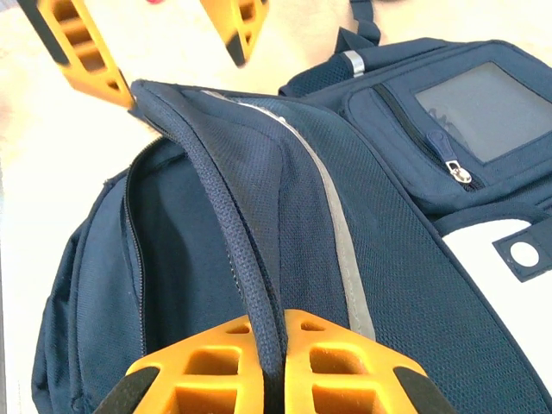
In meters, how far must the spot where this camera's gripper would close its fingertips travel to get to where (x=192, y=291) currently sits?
0.094

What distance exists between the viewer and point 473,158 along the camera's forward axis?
9.32 inches

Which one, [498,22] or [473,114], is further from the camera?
[498,22]

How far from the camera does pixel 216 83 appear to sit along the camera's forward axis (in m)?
0.389

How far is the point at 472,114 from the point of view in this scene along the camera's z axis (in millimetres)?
257

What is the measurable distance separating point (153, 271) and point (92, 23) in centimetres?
12.8

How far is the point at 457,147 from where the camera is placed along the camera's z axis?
24.5 centimetres

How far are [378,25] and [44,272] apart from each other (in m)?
0.443

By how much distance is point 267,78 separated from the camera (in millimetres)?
383

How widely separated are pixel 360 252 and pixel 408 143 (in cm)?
11.1

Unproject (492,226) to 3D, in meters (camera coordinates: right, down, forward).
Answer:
(0.129, 0.013, 0.198)

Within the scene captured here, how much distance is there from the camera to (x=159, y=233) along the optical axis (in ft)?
0.631

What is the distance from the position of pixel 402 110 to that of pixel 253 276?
0.785 feet

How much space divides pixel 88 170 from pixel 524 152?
389 mm

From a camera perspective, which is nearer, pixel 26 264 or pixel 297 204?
pixel 297 204

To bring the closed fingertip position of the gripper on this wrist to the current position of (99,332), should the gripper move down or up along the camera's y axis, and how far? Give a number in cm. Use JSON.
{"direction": "down", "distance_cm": 3.2}

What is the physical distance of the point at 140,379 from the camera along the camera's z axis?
5.9cm

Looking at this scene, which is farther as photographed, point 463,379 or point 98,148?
point 98,148

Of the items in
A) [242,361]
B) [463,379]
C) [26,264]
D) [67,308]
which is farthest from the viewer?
[26,264]

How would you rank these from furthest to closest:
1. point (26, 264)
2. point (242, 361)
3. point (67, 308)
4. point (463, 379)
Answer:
point (26, 264), point (67, 308), point (463, 379), point (242, 361)

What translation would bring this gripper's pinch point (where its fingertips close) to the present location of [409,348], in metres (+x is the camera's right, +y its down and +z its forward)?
(0.064, 0.034, 0.067)

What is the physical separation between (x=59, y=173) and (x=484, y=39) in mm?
484

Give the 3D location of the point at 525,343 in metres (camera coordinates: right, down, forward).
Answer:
(0.126, 0.069, 0.169)

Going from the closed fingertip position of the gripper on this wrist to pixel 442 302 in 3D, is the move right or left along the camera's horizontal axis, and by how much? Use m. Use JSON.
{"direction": "right", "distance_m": 0.086}

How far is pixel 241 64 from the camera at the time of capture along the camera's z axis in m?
0.221

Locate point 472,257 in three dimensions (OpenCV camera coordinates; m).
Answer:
(0.112, 0.030, 0.191)

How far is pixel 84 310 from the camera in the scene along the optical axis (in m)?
0.180
